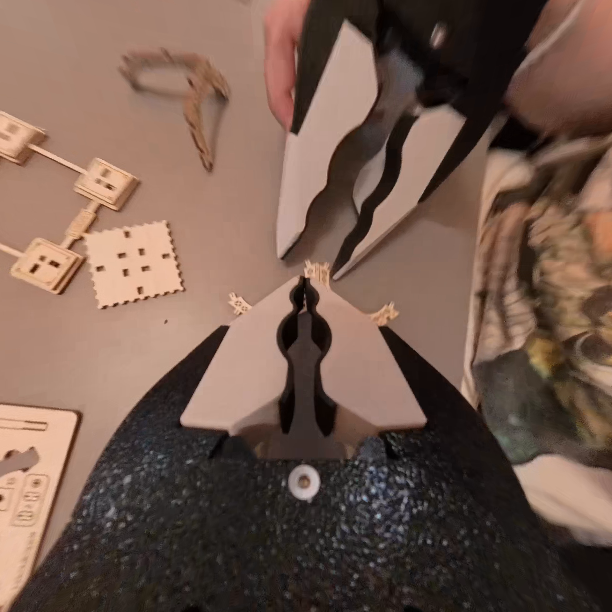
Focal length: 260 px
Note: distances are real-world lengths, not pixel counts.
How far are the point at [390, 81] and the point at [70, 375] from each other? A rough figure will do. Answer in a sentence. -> The point at [390, 81] and the point at [70, 375] are 31 cm apart.
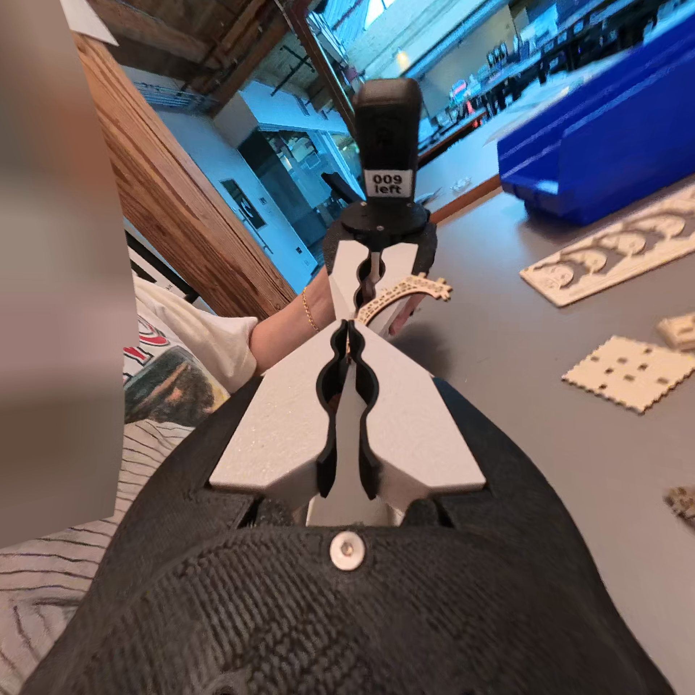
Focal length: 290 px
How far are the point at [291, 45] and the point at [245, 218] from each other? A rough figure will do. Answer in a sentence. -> The point at [291, 45] and the point at [245, 218] are 284 cm apart.
